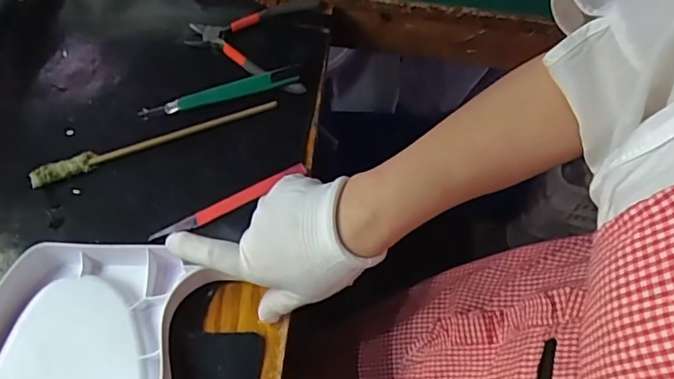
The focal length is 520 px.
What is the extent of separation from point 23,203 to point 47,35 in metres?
0.220

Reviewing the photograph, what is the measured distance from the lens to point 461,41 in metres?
0.649

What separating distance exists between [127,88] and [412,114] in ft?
2.181

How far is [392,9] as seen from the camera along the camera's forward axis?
1.976 feet

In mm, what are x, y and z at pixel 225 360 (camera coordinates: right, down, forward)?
(-86, 132, 403)

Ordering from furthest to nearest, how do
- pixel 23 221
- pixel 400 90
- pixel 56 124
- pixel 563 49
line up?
pixel 400 90, pixel 56 124, pixel 23 221, pixel 563 49

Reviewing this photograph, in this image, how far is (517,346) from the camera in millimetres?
413

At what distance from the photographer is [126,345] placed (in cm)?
38.6

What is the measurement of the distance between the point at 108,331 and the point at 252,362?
0.111m

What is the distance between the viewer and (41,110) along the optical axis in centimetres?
53.1

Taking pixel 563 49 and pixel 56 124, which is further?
pixel 56 124

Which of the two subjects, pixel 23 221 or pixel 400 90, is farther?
pixel 400 90

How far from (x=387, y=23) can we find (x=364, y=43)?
0.046 m

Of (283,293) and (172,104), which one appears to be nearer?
(283,293)

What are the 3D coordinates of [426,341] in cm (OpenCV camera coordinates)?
(8.3, 14.0, 48.7)

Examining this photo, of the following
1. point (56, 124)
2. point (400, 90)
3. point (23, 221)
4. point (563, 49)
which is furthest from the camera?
point (400, 90)

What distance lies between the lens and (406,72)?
1.025 meters

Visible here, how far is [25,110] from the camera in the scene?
0.528 meters

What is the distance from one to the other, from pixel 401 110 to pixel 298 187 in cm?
73.5

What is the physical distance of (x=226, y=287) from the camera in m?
0.426

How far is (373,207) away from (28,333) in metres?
0.277

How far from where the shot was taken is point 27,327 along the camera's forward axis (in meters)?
0.392

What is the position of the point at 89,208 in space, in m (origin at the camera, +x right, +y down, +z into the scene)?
(-0.227, 0.017, 0.475)
